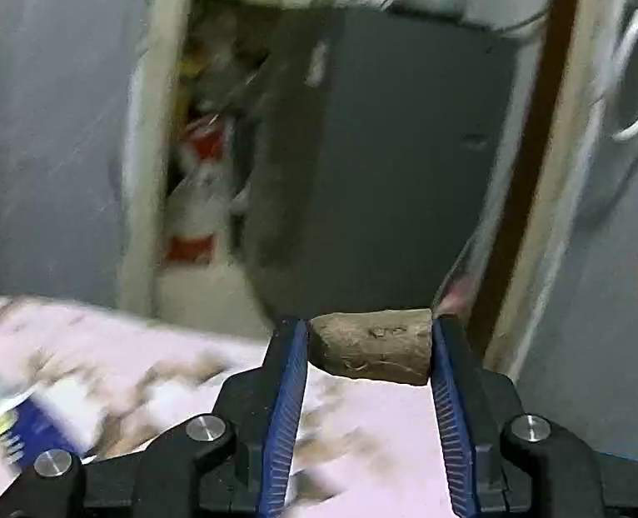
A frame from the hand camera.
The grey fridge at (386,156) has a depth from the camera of 113.4 cm.
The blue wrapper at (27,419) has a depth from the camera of 26.7 cm.
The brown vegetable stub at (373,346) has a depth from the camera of 12.2 cm.
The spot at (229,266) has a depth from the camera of 167.7 cm.
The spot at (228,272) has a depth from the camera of 163.9 cm.
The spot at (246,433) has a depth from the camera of 8.5 cm.
